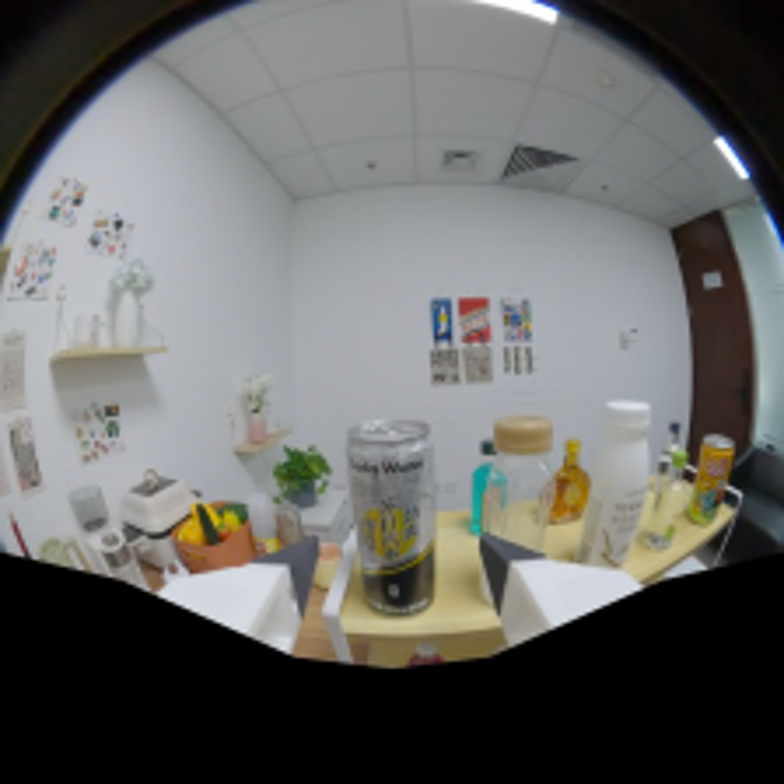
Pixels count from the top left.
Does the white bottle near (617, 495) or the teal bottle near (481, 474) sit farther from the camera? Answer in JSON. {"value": "teal bottle"}
